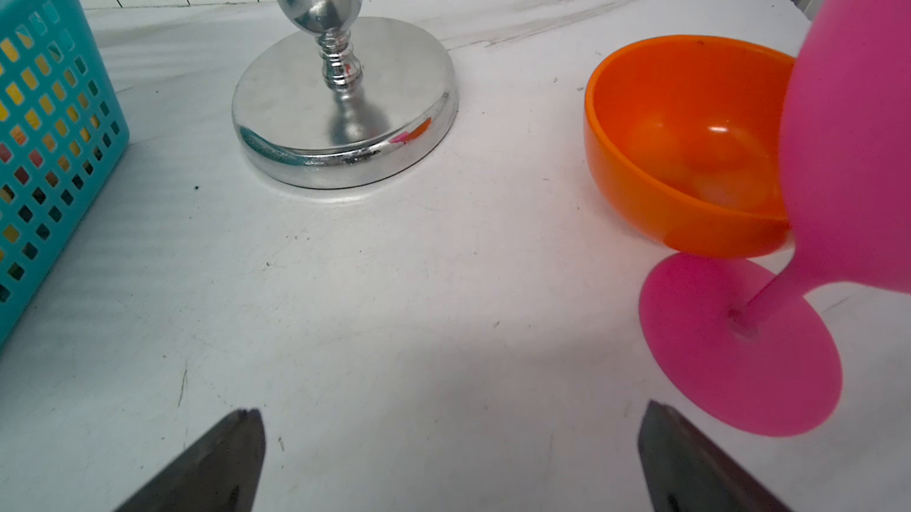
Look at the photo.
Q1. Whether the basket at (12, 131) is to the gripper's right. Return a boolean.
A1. false

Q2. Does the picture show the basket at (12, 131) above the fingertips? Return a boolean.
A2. True.

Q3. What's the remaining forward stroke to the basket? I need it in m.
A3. That'd be 0.110 metres.

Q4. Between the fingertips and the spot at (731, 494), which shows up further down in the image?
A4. The spot at (731, 494) is further down in the image.

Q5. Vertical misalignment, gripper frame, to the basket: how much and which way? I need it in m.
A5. Approximately 0.036 metres up.

